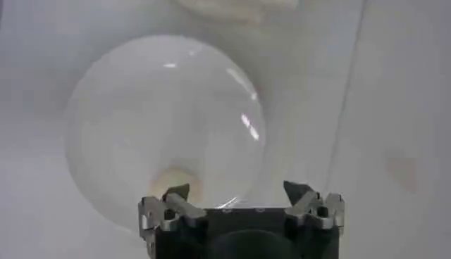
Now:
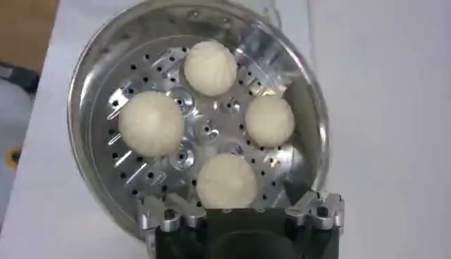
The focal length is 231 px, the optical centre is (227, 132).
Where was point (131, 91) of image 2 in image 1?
out of view
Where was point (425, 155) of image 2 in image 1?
out of view
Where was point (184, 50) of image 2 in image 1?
out of view
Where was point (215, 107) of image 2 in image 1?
out of view
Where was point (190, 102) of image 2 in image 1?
out of view
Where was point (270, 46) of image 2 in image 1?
out of view
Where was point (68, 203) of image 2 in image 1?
out of view
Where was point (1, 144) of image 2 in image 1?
out of view
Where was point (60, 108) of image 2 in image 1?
out of view
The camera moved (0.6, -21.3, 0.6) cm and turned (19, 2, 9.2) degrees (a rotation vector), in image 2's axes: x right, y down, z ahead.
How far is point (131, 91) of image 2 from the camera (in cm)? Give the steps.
Match in image 1: out of view, so can't triangulate
Estimated depth ~ 29.2 cm
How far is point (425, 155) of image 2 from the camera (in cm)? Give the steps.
Match in image 1: out of view, so can't triangulate
Estimated depth ~ 51.6 cm
